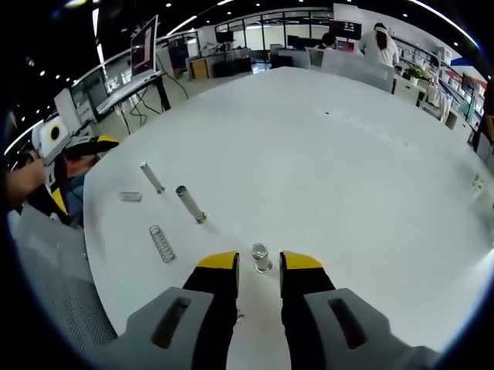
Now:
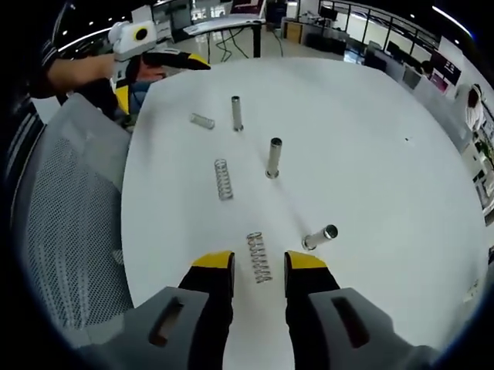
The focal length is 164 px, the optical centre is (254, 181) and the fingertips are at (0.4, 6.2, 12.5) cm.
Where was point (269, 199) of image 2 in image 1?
[207, 244]
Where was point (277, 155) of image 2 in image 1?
[191, 201]
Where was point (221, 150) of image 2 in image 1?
[152, 217]
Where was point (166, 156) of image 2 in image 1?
[114, 241]
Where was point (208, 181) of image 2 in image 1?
[150, 251]
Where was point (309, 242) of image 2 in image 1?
[260, 266]
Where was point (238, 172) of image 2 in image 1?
[172, 231]
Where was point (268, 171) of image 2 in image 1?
[197, 218]
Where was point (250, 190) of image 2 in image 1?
[188, 243]
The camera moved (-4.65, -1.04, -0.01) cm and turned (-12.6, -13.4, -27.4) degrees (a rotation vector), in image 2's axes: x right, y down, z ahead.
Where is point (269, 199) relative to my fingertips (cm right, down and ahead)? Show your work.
Same point in image 1: (207, 244)
Lens distortion: too large to triangulate
Depth ≈ 18.5 cm
Right of the camera = (x - centre x) × depth / focal length = (269 - 254) × 18.5 / 164 = 1.7 cm
Down from the camera = (y - centre y) × depth / focal length = (199 - 181) × 18.5 / 164 = 2.0 cm
Offset = (right, down, depth) - fingertips = (1.7, 2.0, 18.5) - (0.4, 6.2, 12.5) = (1.3, -4.2, 6.0) cm
Would closing now pinch that exact spot? no
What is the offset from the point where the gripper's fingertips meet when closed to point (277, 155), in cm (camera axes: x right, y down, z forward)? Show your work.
Same point in image 1: (191, 201)
Lens distortion: too large to triangulate
Depth ≈ 16.6 cm
Right of the camera = (x - centre x) × depth / focal length = (277 - 254) × 16.6 / 164 = 2.3 cm
Down from the camera = (y - centre y) × depth / focal length = (155 - 181) × 16.6 / 164 = -2.6 cm
Offset = (right, down, depth) - fingertips = (2.3, -2.6, 16.6) - (0.4, 6.2, 12.5) = (1.9, -8.8, 4.1) cm
Would closing now pinch that exact spot? no
